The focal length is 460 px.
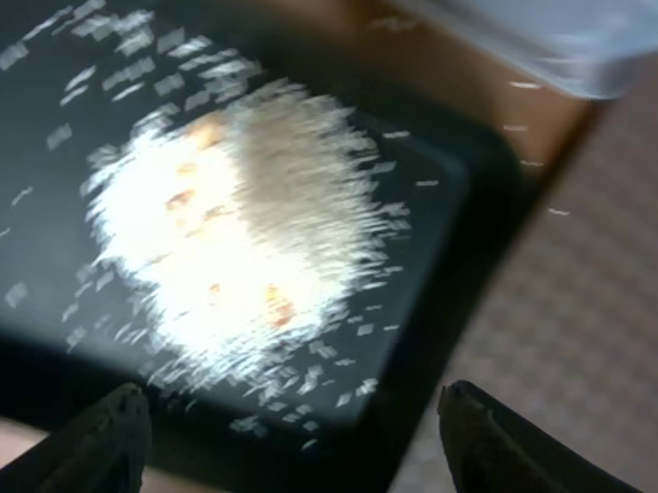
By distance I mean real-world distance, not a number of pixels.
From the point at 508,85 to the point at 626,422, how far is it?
0.200 m

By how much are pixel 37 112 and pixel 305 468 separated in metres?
0.212

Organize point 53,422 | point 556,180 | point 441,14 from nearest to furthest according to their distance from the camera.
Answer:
point 53,422 → point 441,14 → point 556,180

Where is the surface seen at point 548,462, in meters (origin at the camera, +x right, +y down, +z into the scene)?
(0.029, 0.029, 0.064)

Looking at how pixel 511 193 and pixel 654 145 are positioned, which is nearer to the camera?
pixel 511 193

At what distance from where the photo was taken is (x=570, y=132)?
0.789ft

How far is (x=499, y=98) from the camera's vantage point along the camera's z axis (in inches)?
9.13

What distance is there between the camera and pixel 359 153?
220mm

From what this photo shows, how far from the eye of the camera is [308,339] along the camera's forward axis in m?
0.230

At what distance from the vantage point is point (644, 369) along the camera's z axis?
0.269m

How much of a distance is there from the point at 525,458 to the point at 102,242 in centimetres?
19.4

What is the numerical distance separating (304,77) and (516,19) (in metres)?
0.104

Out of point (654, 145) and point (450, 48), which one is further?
point (654, 145)

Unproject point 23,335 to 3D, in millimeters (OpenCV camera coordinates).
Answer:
(-144, 42, 205)

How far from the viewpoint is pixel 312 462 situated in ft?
0.782

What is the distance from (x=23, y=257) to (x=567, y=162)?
0.268 m

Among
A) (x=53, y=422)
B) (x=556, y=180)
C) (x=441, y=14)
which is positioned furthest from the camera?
(x=556, y=180)

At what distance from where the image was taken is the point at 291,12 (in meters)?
0.207

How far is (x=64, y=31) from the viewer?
189 mm

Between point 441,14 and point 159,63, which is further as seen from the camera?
point 441,14

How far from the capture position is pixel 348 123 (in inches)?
8.55

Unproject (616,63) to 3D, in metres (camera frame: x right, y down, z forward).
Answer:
(0.139, -0.089, 0.233)

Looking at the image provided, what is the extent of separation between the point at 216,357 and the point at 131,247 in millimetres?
67
